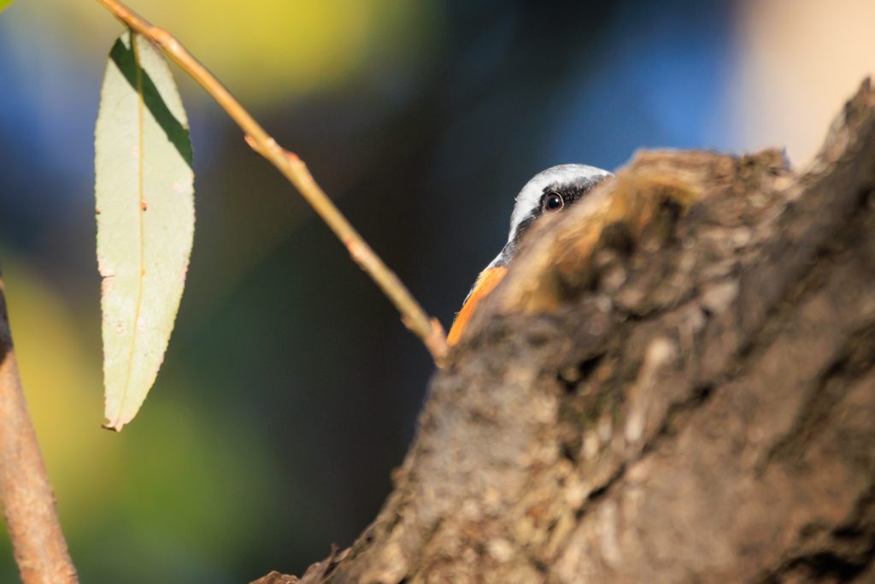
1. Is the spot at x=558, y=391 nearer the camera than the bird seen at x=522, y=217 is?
Yep
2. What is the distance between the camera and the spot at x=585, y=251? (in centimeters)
Approx. 9.2cm
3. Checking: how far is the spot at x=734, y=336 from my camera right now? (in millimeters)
Approx. 87mm
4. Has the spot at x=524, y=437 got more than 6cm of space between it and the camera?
Yep
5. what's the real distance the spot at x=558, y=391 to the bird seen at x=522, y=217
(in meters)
Approx. 0.134m
